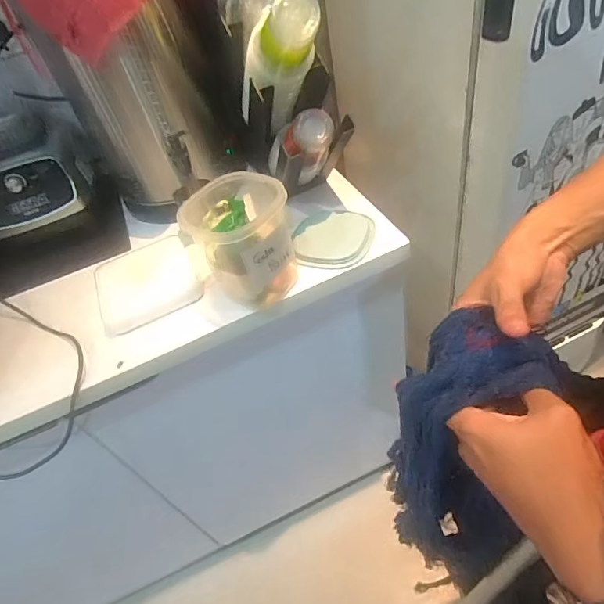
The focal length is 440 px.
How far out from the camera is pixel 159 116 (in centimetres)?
73.0

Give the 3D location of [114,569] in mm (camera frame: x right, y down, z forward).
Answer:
(-483, 689, 1140)

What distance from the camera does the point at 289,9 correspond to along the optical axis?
0.56 m

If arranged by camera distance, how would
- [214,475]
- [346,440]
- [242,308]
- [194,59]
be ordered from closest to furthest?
[242,308]
[194,59]
[214,475]
[346,440]

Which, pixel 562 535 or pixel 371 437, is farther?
pixel 371 437

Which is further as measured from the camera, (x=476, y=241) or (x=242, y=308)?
(x=476, y=241)

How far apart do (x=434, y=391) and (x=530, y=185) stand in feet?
1.95

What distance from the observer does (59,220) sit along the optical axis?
0.84 m

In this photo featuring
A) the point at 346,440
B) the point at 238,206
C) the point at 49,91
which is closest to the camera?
the point at 238,206

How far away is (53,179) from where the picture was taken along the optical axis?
2.663 ft

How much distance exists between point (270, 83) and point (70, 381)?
0.53 metres

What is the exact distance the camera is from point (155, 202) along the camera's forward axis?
0.87 metres

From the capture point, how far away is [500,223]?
0.81 meters

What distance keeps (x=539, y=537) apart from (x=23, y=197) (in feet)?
3.00

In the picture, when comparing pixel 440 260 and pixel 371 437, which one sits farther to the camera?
pixel 371 437

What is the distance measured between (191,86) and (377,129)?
1.245ft

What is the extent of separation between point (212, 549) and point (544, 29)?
1.40 meters

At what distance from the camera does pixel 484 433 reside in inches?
11.59

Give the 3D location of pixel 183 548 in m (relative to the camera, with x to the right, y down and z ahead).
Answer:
(-0.328, 0.684, 1.226)

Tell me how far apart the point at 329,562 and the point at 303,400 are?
62.4 cm

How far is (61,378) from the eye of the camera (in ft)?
2.17

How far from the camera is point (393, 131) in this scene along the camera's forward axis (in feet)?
3.05

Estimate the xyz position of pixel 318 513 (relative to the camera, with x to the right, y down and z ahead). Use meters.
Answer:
(0.050, 0.656, 1.373)
